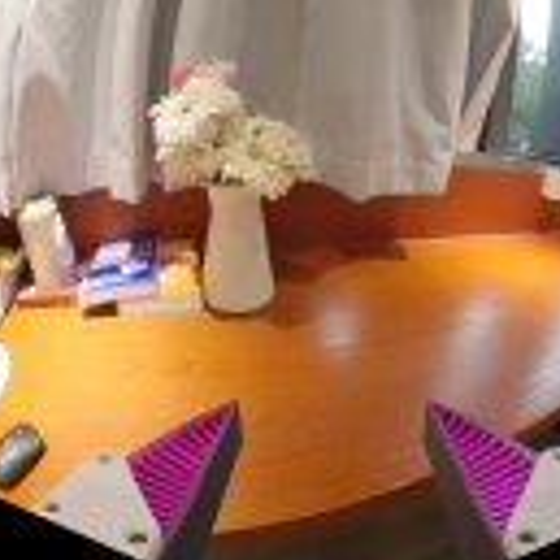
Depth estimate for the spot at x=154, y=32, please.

50.9 centimetres.

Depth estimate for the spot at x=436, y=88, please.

65.4 centimetres.

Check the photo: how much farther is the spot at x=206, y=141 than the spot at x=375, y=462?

8.1 centimetres.

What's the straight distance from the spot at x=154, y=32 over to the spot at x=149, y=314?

48.0 centimetres.

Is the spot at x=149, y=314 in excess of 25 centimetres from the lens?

Yes.

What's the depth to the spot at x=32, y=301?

61.0 centimetres.

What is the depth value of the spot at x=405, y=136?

69.4 centimetres.

